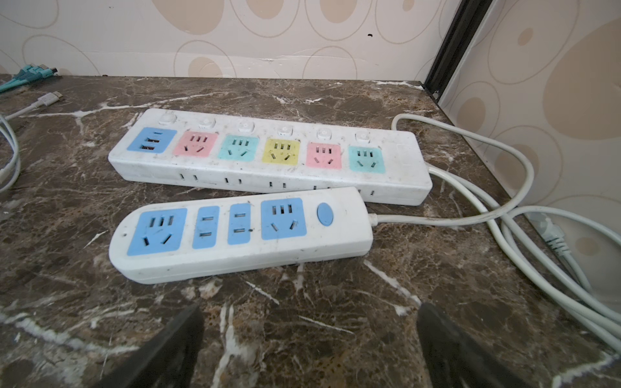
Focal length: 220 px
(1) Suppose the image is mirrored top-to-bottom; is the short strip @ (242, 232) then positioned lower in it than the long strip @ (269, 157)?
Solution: no
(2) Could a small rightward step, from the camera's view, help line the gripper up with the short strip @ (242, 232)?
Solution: no
